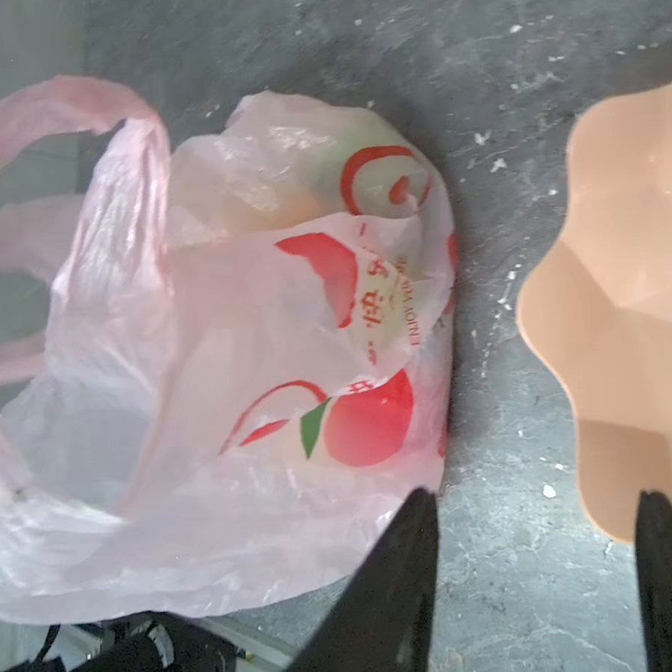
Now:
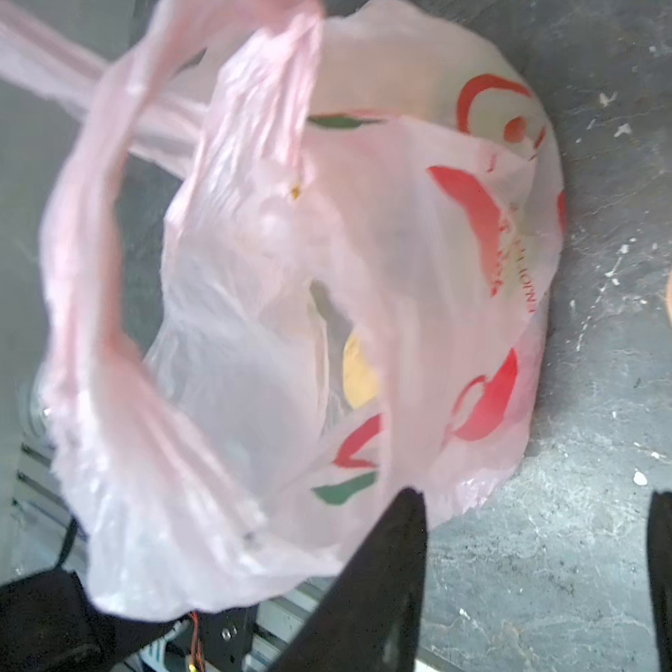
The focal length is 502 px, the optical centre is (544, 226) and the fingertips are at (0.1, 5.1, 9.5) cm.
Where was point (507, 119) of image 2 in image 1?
[391, 183]
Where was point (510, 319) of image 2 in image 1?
[392, 356]
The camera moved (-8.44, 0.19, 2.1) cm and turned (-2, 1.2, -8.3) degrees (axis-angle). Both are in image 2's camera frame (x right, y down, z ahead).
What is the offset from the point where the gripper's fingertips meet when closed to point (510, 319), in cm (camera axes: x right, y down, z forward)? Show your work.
Match in image 1: (392, 356)
Lens distortion: small
Without the rotation = (392, 356) rotated by (2, -1.2, 8.3) degrees = (366, 314)
Parallax in x = 366 - 510 = -144 px
Pixels from centre = 366 - 544 = -178 px
Depth = (focal length * move right - pixels from centre * move ahead) / parallax = (502 * (-8.44) - (-178) * 2.1) / (-144) = (-4236.88 - (-373.8)) / (-144) = -3863.08 / (-144) = 26.8 cm
Right of the camera: about -1.8 cm
Down from the camera: about 4.6 cm
Offset = (right, down, depth) - fingertips = (-1.8, 4.6, 26.8) - (0.1, 5.1, 9.5) = (-1.9, -0.5, 17.3) cm
Would closing now pinch that exact spot? no
